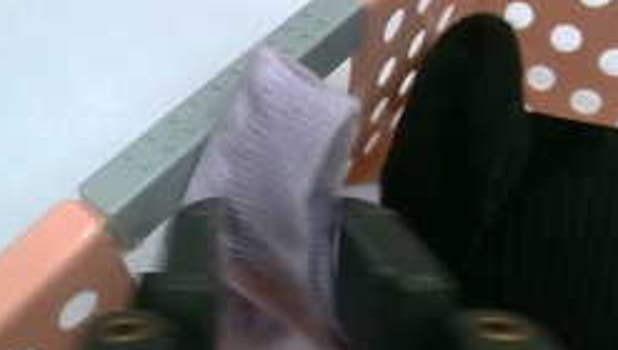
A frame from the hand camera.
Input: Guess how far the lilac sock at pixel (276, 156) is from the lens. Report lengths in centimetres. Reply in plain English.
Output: Seen from the camera, the lilac sock at pixel (276, 156) lies at a depth of 9.1 cm.
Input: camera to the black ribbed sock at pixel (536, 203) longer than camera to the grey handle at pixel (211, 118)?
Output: Yes.
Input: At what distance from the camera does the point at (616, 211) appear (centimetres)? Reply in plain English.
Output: The point at (616, 211) lies at roughly 13.2 cm from the camera.
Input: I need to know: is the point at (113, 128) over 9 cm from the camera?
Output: Yes.
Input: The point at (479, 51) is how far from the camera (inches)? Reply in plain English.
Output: The camera is separated from the point at (479, 51) by 5.7 in.
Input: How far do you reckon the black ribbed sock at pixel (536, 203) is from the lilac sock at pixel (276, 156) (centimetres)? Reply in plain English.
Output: As the crow flies, the black ribbed sock at pixel (536, 203) to the lilac sock at pixel (276, 156) is 7.4 cm.
